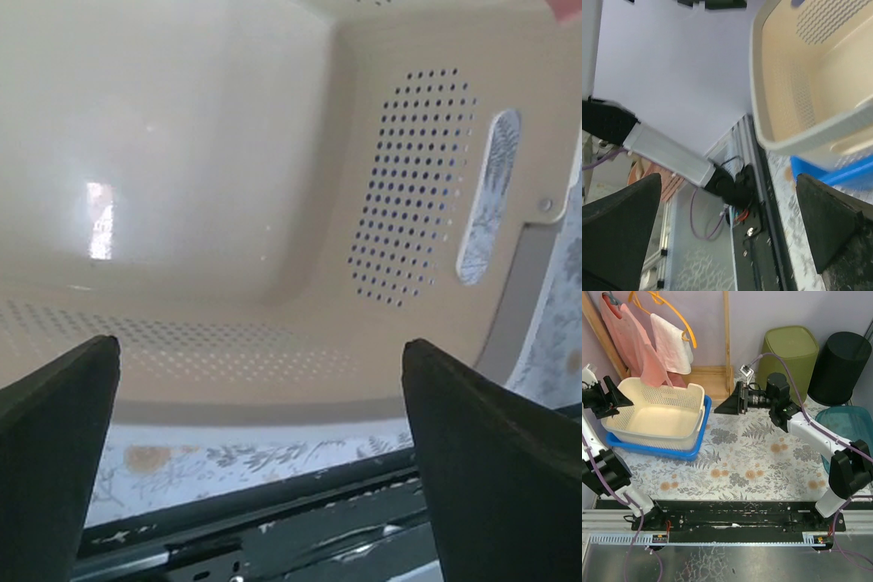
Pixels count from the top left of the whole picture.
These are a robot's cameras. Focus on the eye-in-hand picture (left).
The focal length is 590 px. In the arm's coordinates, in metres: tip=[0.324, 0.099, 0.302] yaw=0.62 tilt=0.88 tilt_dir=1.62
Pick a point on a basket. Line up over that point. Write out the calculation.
Basket: at (87, 96)
Going straight down, the gripper lands at: (34, 239)
Error right in the image ~ 0.038 m
Error up in the image ~ 0.089 m
Image right, in the arm's axes = (cos(yaw), sin(yaw)) = (cos(0.62), sin(0.62)) = (0.814, 0.581)
Image up, in the arm's axes = (-sin(yaw), cos(yaw)) = (-0.581, 0.814)
Move = error right * image right + error up * image up = 0.038 * (0.814, 0.581) + 0.089 * (-0.581, 0.814) = (-0.021, 0.095) m
Goal = tip + move = (0.324, 0.099) + (-0.021, 0.095) = (0.303, 0.194) m
Length of the move = sqrt((-0.021)**2 + 0.095**2) = 0.097 m
Lined up before the move (within 0.02 m)? 0.097 >= 0.02, so no
